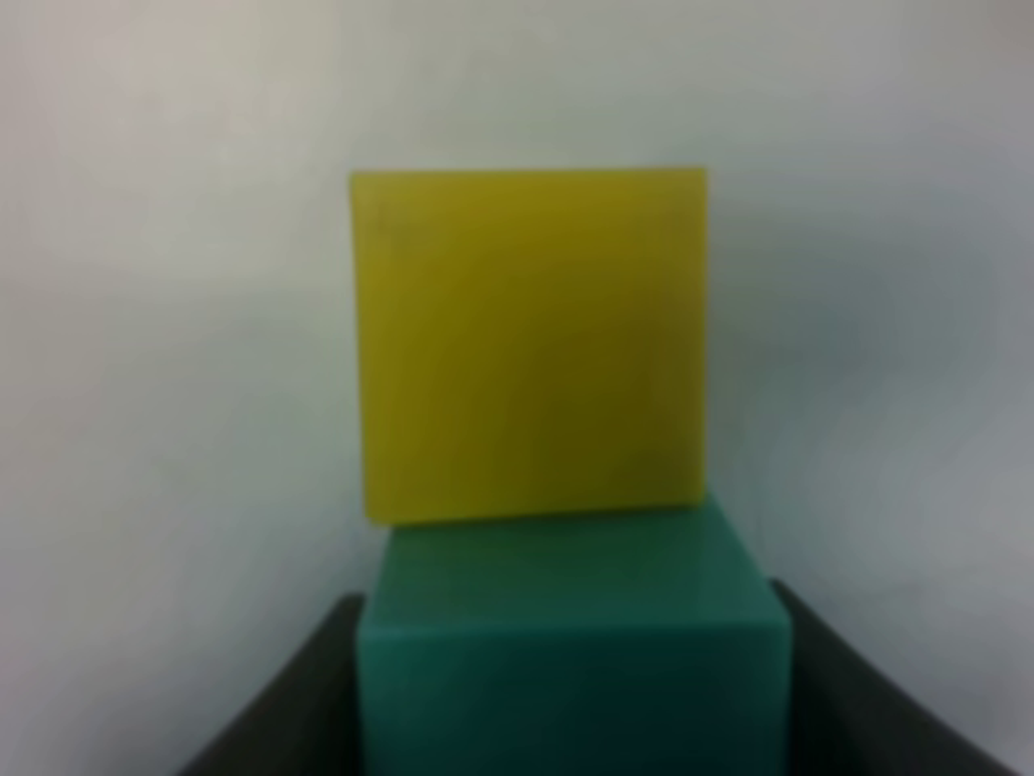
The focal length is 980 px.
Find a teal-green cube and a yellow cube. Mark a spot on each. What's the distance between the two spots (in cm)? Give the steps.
Teal-green cube: at (590, 645), depth ≈ 9.5 cm
Yellow cube: at (529, 303), depth ≈ 11.5 cm
Offset across the image ≈ 3.5 cm
Depth offset = 11.5 - 9.5 = 2.0 cm
Distance = √(offset across the image² + depth offset²) = √(3.5² + 2.0²) = 4.0 cm
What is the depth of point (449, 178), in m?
0.111
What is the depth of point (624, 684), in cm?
9.6
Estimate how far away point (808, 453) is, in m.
0.159
